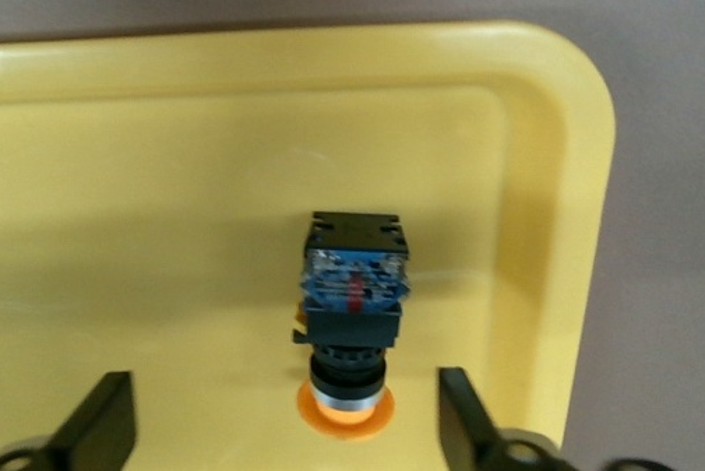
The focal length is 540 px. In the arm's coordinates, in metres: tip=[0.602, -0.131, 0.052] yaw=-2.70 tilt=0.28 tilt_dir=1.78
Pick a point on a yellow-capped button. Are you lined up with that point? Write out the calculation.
Yellow-capped button: pixel (349, 322)
Going straight down, the gripper lands at: (295, 319)
Offset right in the picture ≈ 0.019 m
Offset up in the picture ≈ 0.004 m
Picture right, in the arm's axes = (cos(yaw), sin(yaw)) = (cos(-2.70), sin(-2.70)) = (-0.904, -0.427)
Picture up, in the arm's axes = (-sin(yaw), cos(yaw)) = (0.427, -0.904)
Move = offset right × picture right + offset up × picture up = 0.019 × (-0.904, -0.427) + 0.004 × (0.427, -0.904) = (-0.015, -0.012) m
Goal = tip + move = (0.602, -0.131) + (-0.015, -0.012) = (0.587, -0.143) m
Length of the move = √((-0.015)² + (-0.012)²) = 0.019 m
Lined up (within 0.02 m)? 0.019 < 0.02, so yes
